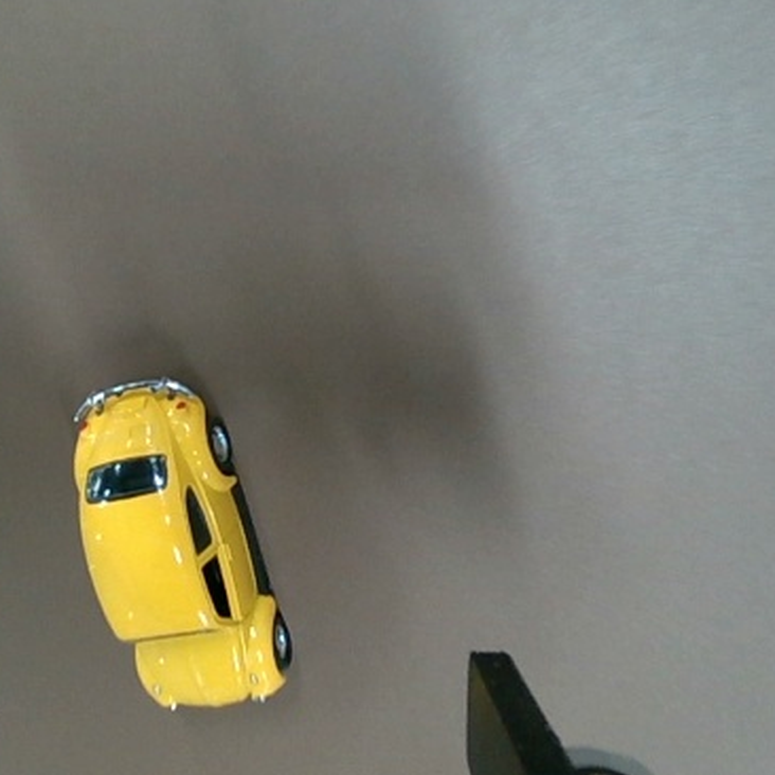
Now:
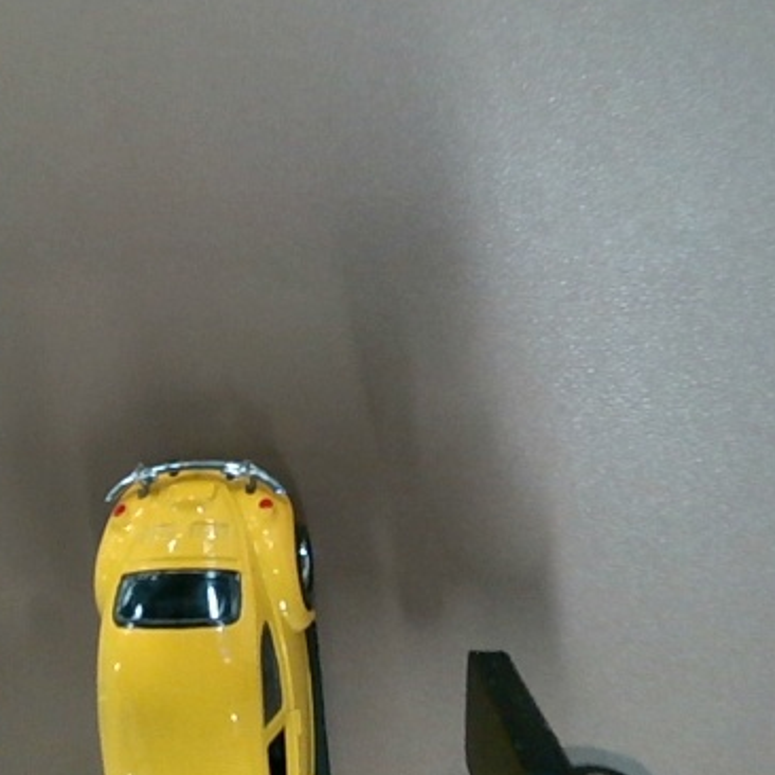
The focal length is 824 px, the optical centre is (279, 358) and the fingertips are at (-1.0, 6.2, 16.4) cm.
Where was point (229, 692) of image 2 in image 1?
[169, 536]
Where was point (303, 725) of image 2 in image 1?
[235, 552]
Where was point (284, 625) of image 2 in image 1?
[207, 488]
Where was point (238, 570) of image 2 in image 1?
[164, 455]
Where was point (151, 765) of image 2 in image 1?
[125, 592]
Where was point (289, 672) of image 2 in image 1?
[214, 519]
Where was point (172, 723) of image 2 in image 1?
[133, 562]
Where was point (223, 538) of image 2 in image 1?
[154, 434]
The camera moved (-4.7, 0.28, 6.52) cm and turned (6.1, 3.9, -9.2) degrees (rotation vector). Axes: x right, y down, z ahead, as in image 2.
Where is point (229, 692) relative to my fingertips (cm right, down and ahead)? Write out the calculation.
In image 1: (169, 536)
Lens distortion: small
Without the rotation = (169, 536) rotated by (-6.1, -3.9, 9.2) degrees = (72, 607)
Shift in x = 72 - 229 = -157 px
Pixels from centre = 72 - 279 = -207 px
Depth = (focal length * move right - pixels from centre * move ahead) / shift = (824 * (-4.7) - (-207) * 6.52) / (-157) = (-3872.8 - (-1349.64)) / (-157) = -2523.16 / (-157) = 16.1 cm
Right of the camera = (x - centre x) * depth / focal length = (229 - 279) * 16.1 / 824 = -1.0 cm
Down from the camera = (y - centre y) * depth / focal length = (692 - 358) * 16.1 / 824 = 6.5 cm
Offset = (right, down, depth) - fingertips = (-1.0, 6.5, 16.1) - (-1.0, 6.2, 16.4) = (0.0, 0.3, -0.3) cm
If I closed now, would that point be between the fingertips? yes
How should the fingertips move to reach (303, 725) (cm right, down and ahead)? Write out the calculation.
In image 1: (235, 552)
Lens distortion: small
Without the rotation = (235, 552) rotated by (-6.1, -3.9, 9.2) degrees = (137, 634)
Shift in x = 137 - 303 = -166 px
Pixels from centre = 137 - 279 = -142 px
Depth = (focal length * move right - pixels from centre * move ahead) / shift = (824 * (-4.7) - (-142) * 6.52) / (-166) = (-3872.8 - (-925.84)) / (-166) = -2946.96 / (-166) = 17.8 cm
Right of the camera = (x - centre x) * depth / focal length = (303 - 279) * 17.8 / 824 = 0.5 cm
Down from the camera = (y - centre y) * depth / focal length = (725 - 358) * 17.8 / 824 = 7.9 cm
Offset = (right, down, depth) - fingertips = (0.5, 7.9, 17.8) - (-1.0, 6.2, 16.4) = (1.5, 1.7, 1.4) cm
If I closed now, would that point be between the fingertips? no
